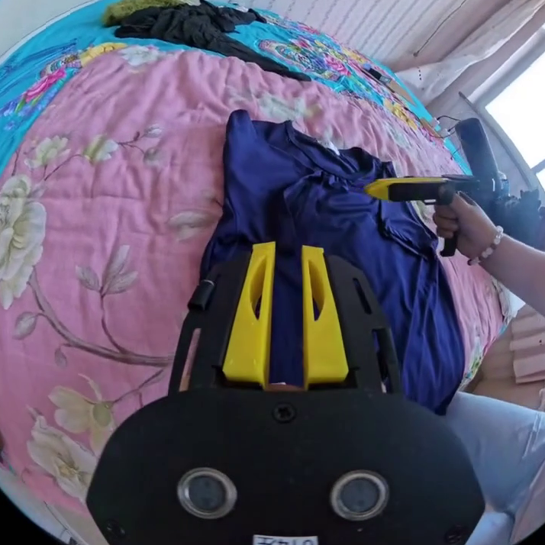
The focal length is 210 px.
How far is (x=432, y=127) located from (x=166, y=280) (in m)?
1.51

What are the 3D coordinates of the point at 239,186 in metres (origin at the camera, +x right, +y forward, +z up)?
(-0.047, 0.273, 0.114)

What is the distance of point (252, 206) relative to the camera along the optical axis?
274 millimetres

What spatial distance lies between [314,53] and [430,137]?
2.545 ft

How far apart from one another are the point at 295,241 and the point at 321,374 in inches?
9.03

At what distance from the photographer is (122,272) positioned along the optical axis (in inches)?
7.76

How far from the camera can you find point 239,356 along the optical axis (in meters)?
0.07

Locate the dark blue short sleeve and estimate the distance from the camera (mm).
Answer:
(336, 229), 316 mm

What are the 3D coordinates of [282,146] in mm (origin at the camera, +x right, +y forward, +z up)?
(15, 332, 219)

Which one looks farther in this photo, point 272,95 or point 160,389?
point 272,95

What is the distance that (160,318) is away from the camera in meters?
0.20

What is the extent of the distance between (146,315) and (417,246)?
48.0 centimetres

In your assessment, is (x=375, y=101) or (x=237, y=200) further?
(x=375, y=101)

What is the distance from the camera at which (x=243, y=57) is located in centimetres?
40.9

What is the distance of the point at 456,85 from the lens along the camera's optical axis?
3.311 ft

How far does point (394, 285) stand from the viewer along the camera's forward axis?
1.080 feet

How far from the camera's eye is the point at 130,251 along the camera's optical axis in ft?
0.68

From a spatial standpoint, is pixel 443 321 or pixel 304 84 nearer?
pixel 443 321

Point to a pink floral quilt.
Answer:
(76, 191)
